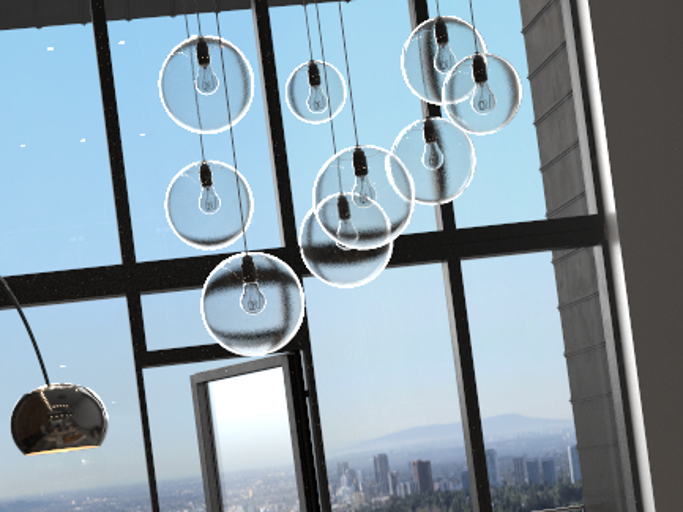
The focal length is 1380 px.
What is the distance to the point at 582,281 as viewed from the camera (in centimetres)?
768

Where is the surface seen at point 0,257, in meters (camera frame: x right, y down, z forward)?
(-1.78, 0.01, 7.17)

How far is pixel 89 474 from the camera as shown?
23.1ft

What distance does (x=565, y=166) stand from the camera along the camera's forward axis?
777cm

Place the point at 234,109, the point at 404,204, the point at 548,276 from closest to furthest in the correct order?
the point at 404,204
the point at 234,109
the point at 548,276

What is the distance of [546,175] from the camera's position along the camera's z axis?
7745 mm

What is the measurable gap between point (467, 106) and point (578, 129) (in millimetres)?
4632

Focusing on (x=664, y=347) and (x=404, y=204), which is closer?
(x=404, y=204)

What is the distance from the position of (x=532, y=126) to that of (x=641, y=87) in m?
0.60

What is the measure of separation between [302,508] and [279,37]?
253cm

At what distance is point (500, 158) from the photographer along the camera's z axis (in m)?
7.72

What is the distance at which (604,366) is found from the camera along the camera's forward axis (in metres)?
7.62

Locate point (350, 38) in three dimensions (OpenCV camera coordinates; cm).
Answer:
(4, -116, 769)

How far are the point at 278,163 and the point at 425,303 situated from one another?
108cm

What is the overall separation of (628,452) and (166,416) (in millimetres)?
17442

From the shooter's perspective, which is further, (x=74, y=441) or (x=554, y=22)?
(x=554, y=22)

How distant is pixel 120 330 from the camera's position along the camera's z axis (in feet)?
23.6

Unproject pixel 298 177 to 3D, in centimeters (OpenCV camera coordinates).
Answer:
(-23, -41, 751)

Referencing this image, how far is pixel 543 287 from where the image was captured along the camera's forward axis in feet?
25.0

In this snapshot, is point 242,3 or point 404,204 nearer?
point 404,204

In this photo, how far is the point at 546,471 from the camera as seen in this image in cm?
746

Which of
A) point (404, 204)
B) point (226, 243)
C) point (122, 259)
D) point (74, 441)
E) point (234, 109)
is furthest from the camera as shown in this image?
point (122, 259)

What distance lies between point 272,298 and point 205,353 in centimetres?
411
